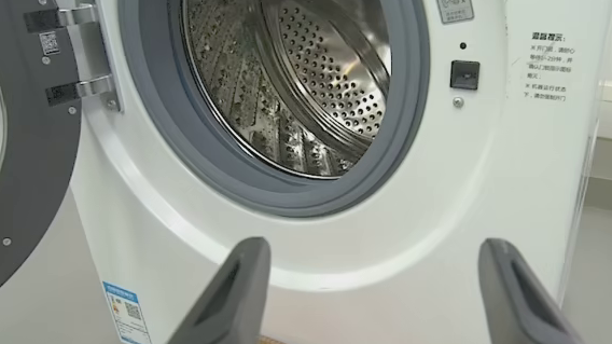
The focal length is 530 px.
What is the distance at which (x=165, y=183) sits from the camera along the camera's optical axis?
62.4 centimetres

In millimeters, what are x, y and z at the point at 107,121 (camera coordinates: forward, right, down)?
(622, -227, -57)

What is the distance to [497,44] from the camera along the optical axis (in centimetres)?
37.1

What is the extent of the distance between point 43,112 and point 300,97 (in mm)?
404

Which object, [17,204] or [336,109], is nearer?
[17,204]

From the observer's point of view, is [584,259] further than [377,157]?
Yes

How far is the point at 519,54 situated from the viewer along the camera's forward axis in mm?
353

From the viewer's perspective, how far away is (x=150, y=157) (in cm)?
62.0

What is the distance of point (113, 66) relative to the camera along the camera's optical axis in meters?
0.59

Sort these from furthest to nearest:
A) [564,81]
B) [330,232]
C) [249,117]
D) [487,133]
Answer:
[249,117] → [330,232] → [487,133] → [564,81]

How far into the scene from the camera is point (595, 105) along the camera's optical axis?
1.136 feet

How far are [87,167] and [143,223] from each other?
0.10m

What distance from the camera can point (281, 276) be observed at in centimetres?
57.4

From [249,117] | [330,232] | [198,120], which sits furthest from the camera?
[249,117]

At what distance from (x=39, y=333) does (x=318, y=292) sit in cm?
54.9

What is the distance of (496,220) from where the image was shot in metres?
0.41

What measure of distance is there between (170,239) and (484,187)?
1.246ft

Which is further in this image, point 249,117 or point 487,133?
point 249,117

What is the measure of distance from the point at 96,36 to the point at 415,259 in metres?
0.40

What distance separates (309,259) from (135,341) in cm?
36.3

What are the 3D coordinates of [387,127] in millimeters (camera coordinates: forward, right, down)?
(446, 68, -37)

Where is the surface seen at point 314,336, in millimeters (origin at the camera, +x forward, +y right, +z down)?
(570, 8, 178)

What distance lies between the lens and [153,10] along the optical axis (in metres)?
0.56
